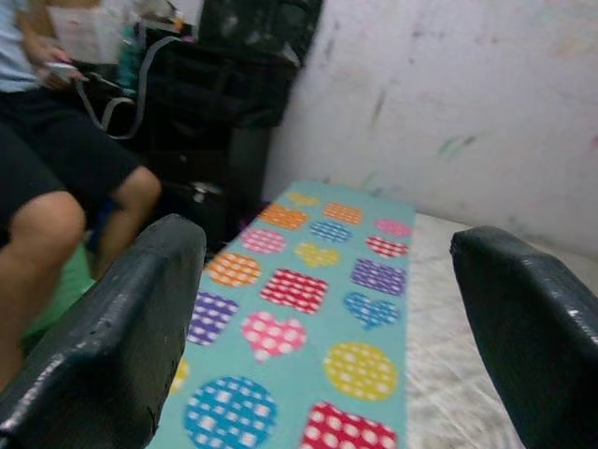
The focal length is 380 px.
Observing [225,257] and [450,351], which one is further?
[225,257]

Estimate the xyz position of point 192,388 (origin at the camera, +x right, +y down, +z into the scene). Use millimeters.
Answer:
(-164, 254, 583)

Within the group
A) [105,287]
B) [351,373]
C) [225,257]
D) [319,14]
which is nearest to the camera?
[105,287]

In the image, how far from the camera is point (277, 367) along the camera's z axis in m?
0.65

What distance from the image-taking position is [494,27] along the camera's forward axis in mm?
1236

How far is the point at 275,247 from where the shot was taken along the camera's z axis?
3.328ft

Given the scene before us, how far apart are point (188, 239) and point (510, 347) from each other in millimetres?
71

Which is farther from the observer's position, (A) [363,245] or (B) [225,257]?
(A) [363,245]

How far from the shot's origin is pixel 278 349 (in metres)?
0.69

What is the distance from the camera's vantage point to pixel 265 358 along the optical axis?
665mm

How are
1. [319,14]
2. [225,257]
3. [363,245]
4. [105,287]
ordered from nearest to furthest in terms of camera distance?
[105,287]
[225,257]
[363,245]
[319,14]

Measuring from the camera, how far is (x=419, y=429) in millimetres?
590

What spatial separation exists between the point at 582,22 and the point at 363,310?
1141mm

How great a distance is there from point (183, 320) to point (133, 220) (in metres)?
1.14

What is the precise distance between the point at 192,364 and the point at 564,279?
640 millimetres

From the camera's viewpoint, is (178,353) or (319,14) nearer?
(178,353)

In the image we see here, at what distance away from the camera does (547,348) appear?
65 mm

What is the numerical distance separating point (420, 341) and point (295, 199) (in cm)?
69.1

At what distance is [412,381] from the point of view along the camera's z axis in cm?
67.8

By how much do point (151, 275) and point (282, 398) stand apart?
0.59m

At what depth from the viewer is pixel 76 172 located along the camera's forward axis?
37.80 inches

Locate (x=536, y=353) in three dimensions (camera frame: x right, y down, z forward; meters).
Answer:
(0.043, 0.023, 0.068)

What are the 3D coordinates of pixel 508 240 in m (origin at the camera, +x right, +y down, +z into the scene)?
(0.047, 0.004, 0.085)
